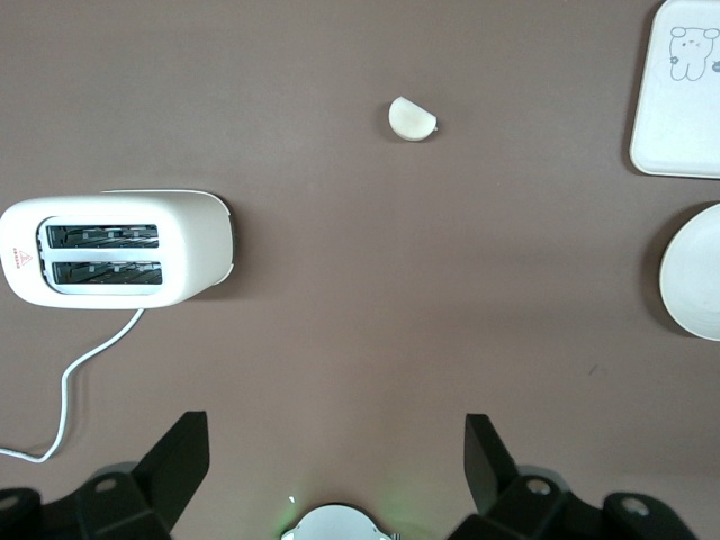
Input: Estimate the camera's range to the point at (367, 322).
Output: 653 mm.
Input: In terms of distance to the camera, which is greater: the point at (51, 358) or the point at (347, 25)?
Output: The point at (51, 358).
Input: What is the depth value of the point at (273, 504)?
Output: 722 mm.
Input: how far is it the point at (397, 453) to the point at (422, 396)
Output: 107 mm.
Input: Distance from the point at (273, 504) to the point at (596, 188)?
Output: 701 mm.
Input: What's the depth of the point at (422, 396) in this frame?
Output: 673 mm.
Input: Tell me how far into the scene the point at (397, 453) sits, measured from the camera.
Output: 694 mm.
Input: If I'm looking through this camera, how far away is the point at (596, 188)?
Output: 600 mm.
